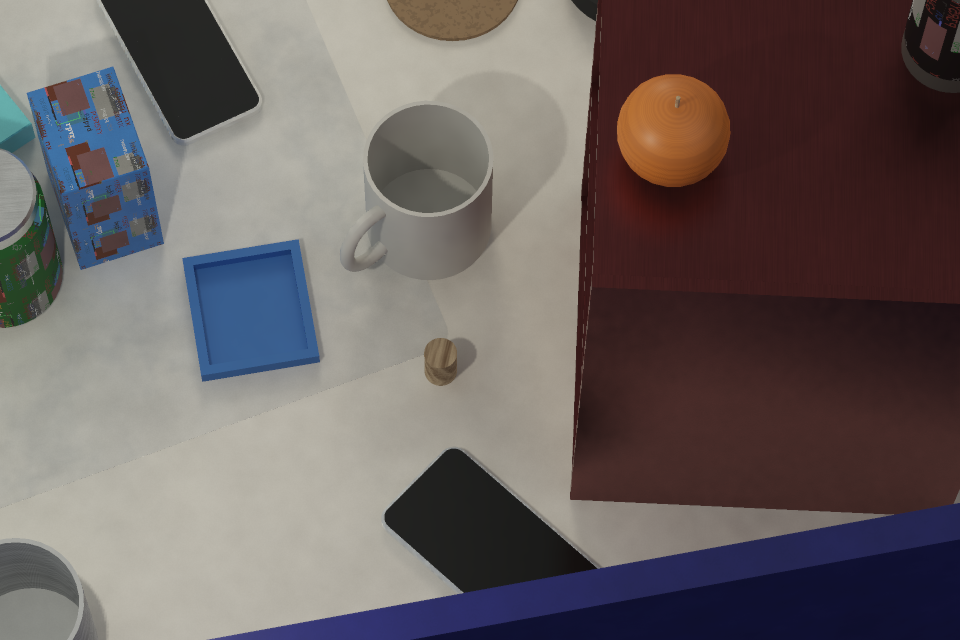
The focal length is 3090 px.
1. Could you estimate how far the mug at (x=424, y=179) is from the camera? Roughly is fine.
7 ft
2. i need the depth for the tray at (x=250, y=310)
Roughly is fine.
7 ft
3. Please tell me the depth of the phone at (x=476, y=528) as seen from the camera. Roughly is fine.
7 ft
